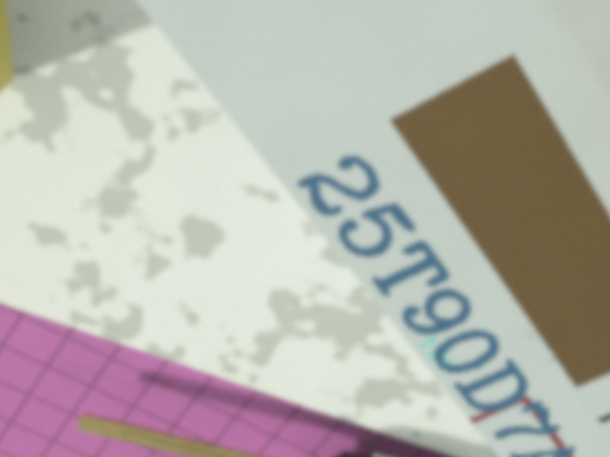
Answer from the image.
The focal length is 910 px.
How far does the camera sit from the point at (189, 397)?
About 23.3 centimetres.
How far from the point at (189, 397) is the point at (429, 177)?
About 9.8 centimetres.
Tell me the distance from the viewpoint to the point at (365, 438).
About 23.3 centimetres.
